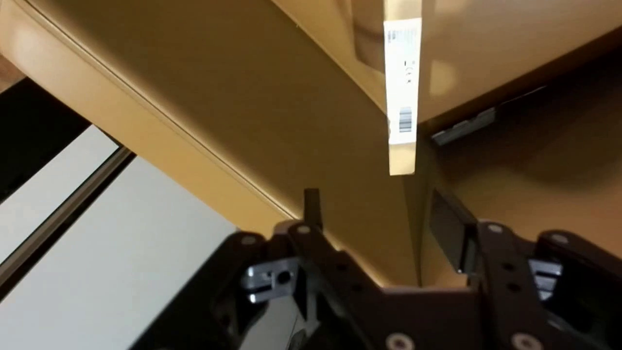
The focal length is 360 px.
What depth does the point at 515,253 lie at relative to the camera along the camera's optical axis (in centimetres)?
10.5

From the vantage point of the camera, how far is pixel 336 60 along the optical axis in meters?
0.523

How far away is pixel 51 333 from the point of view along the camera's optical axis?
1.205 metres

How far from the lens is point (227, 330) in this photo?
0.091 metres

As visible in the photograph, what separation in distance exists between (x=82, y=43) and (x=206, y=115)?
0.393ft

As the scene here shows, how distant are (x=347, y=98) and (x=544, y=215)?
0.955ft

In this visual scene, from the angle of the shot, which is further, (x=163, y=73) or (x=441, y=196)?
(x=163, y=73)

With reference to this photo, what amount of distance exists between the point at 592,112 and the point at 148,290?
153.2 centimetres

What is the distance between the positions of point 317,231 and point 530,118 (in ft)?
1.527

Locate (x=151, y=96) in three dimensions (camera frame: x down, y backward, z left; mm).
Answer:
(-75, -337, 152)

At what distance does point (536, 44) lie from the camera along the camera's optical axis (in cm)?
42.3

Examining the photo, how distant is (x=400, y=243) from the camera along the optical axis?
495mm

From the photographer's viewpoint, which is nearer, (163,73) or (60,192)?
(163,73)

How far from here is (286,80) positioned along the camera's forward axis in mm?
458

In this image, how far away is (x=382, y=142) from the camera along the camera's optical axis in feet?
1.816

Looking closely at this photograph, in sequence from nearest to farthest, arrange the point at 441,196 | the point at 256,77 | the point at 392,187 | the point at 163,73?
the point at 441,196
the point at 163,73
the point at 256,77
the point at 392,187

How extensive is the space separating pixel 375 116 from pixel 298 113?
16.3 centimetres

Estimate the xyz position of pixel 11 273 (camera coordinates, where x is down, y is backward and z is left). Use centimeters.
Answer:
(30.1, -109.4, 92.2)

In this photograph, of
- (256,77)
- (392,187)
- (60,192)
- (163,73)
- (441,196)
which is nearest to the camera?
(441,196)

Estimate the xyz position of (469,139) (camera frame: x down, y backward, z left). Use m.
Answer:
(-0.055, -0.546, -0.239)

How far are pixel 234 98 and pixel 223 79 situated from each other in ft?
0.079

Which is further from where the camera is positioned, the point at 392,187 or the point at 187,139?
the point at 392,187

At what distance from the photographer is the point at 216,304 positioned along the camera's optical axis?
8.9 cm
